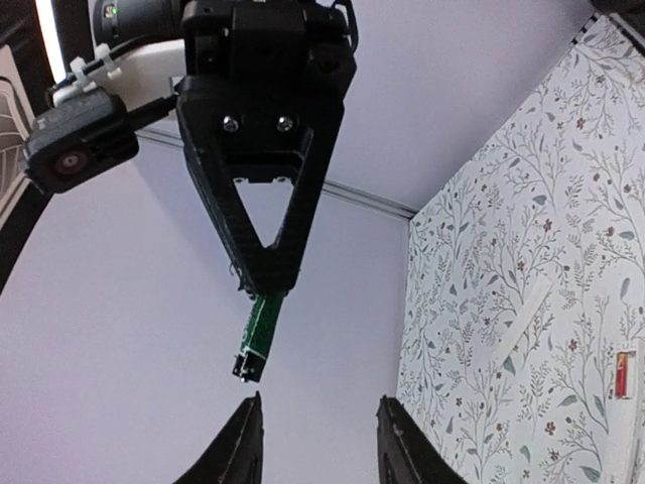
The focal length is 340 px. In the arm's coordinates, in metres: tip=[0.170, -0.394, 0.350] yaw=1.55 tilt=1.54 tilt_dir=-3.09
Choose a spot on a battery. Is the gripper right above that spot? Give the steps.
Battery: at (257, 338)
Spot straight below the gripper: right of the image
Error right in the image: about -0.003 m
Error up in the image: about 0.025 m
Image right, in the arm's axes = (cos(yaw), sin(yaw)) = (cos(1.55), sin(1.55)) = (0.021, 1.000)
Image up, in the arm's axes = (-sin(yaw), cos(yaw)) = (-1.000, 0.021)
Move = error right * image right + error up * image up = -0.003 * (0.021, 1.000) + 0.025 * (-1.000, 0.021) = (-0.025, -0.002) m
Goal = tip + move = (0.170, -0.394) + (-0.025, -0.002) = (0.145, -0.396) m
Length of the move = sqrt((-0.025)^2 + (-0.002)^2) = 0.025 m
Lined up (within 0.02 m)? 0.025 >= 0.02, so no
